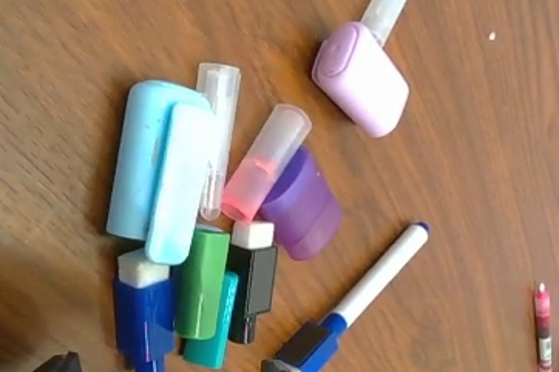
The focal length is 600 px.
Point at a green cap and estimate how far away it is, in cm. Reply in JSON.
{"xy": [199, 292], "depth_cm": 16.6}
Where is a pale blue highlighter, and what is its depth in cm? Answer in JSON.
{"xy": [152, 99], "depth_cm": 14.6}
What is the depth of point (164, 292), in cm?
16.5
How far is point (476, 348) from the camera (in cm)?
38.7
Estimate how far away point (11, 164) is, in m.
0.138
